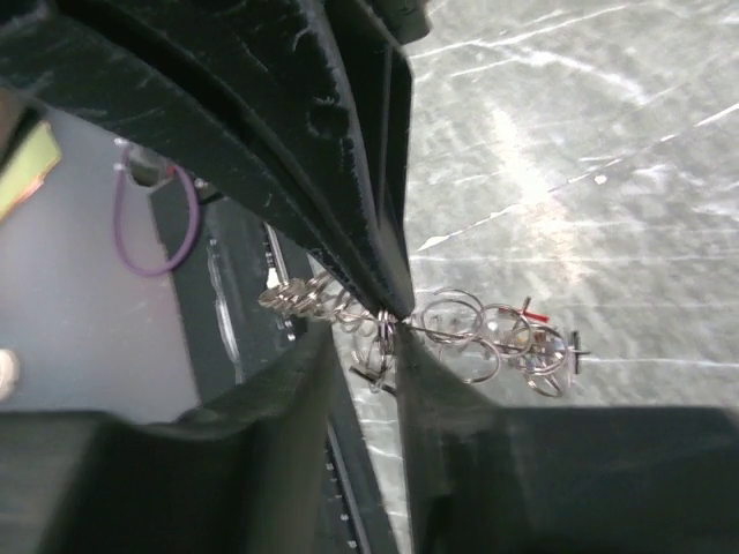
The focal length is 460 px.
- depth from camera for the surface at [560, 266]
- Maybe 35.3 cm.
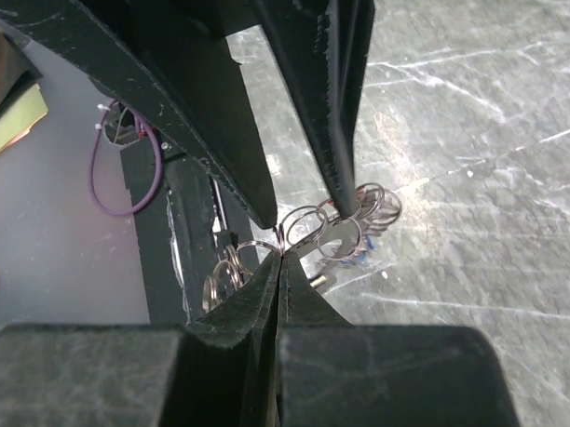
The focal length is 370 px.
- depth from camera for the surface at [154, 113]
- Maybe 10.8 cm.
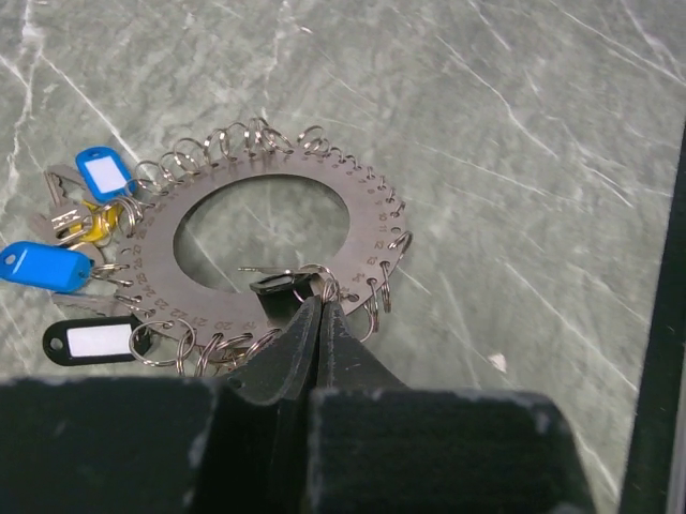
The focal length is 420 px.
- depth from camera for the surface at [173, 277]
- Maybe 20.2 cm.
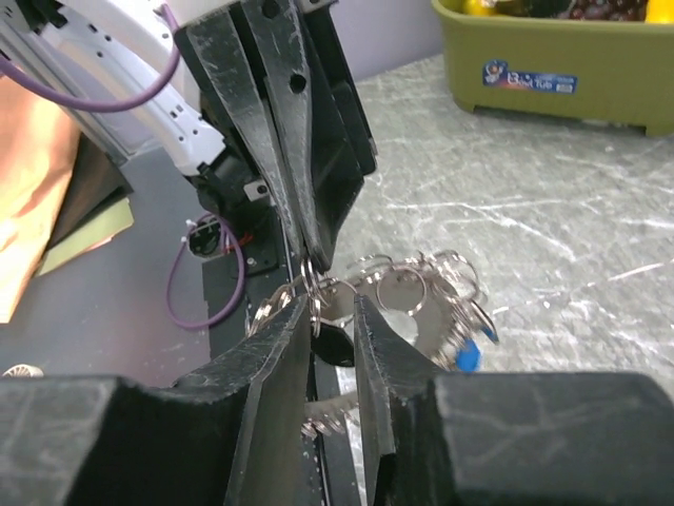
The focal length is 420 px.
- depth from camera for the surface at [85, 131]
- Maybe 75.4 cm.
